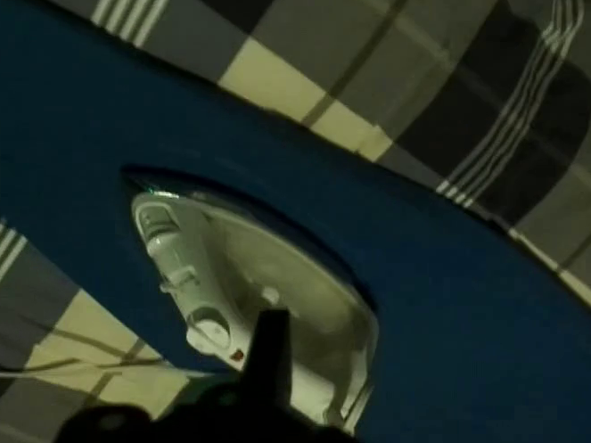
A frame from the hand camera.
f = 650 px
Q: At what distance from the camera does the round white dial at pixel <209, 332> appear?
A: 45.7 centimetres.
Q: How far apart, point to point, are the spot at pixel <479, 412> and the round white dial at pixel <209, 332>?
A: 38.7 centimetres.
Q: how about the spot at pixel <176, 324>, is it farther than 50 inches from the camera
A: No.
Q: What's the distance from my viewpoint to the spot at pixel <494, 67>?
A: 53.2 centimetres.
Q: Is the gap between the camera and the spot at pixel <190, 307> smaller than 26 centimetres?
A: No.
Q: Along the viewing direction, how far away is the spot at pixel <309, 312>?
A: 55.3 centimetres.
